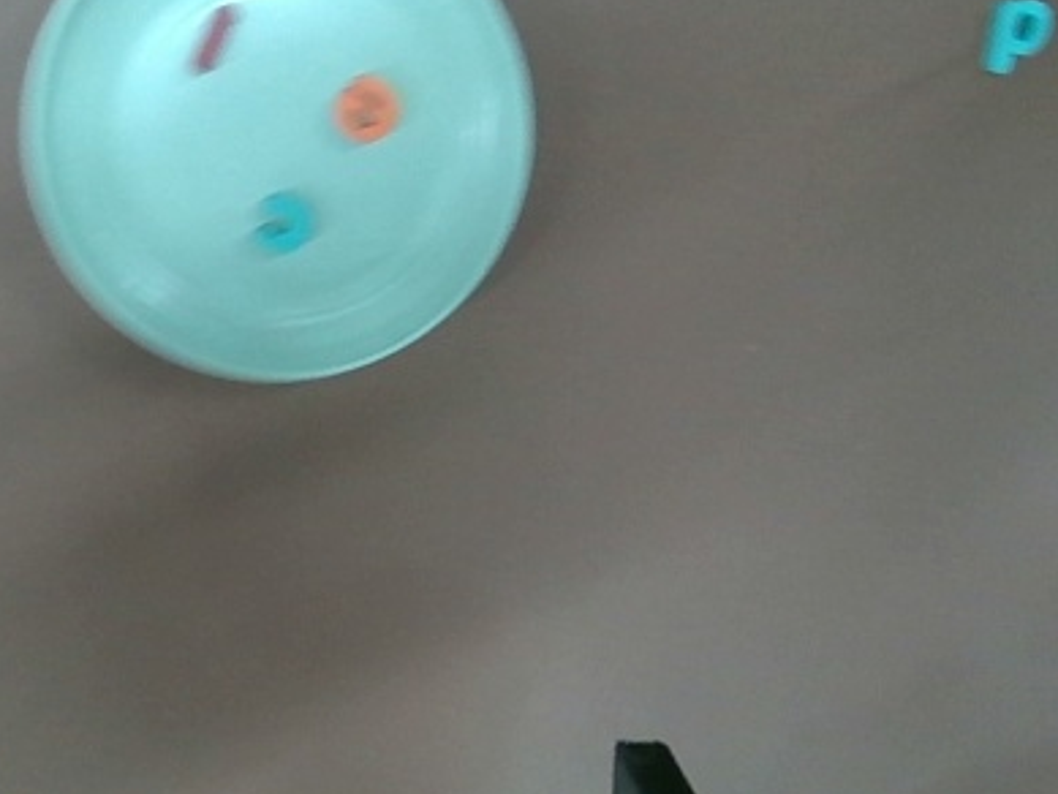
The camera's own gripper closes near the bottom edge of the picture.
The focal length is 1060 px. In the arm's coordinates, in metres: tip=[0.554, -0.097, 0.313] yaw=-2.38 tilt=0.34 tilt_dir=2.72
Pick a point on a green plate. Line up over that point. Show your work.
Green plate: at (251, 243)
Spot straight below the gripper: (249, 234)
Offset right in the picture ≈ 0.001 m
Offset up in the picture ≈ -0.004 m
Picture right, in the arm's axes = (cos(yaw), sin(yaw)) = (cos(-2.38), sin(-2.38)) = (-0.724, -0.690)
Picture up, in the arm's axes = (-sin(yaw), cos(yaw)) = (0.690, -0.724)
Move = offset right * picture right + offset up * picture up = 0.001 * (-0.724, -0.690) + (-0.004) * (0.690, -0.724) = (-0.003, 0.002) m
Goal = tip + move = (0.554, -0.097) + (-0.003, 0.002) = (0.551, -0.095) m
Distance to move = sqrt((-0.003)^2 + 0.002^2) = 0.004 m
Lined up to begin with (within 0.02 m)? 0.004 < 0.02, so yes
